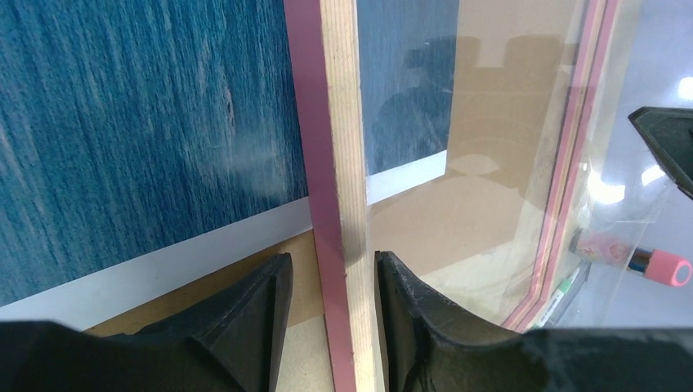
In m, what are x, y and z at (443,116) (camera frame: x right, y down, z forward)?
(0.054, -0.049, 0.207)

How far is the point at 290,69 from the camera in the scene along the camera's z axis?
0.130m

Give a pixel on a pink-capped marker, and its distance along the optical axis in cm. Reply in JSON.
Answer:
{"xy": [661, 265], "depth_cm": 46.3}

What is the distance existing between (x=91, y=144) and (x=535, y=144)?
0.332m

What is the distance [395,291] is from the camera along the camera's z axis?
102 millimetres

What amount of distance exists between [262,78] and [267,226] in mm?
57

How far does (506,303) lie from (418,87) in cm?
31.5

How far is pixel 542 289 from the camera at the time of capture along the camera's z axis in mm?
458

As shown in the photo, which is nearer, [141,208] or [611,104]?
[141,208]

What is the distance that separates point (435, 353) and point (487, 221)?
26.1 cm

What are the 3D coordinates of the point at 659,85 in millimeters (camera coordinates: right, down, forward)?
(428, -159, 483)

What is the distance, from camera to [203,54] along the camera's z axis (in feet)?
0.354

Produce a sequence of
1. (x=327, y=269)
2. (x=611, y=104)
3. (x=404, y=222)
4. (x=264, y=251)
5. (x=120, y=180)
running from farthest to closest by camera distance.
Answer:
(x=611, y=104) → (x=404, y=222) → (x=327, y=269) → (x=264, y=251) → (x=120, y=180)

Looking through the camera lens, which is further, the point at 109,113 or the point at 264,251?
the point at 264,251

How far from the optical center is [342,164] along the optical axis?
0.138 m

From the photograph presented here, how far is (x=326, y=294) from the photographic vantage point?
0.573 ft

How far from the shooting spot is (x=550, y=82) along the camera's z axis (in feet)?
0.995

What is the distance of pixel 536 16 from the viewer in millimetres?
250
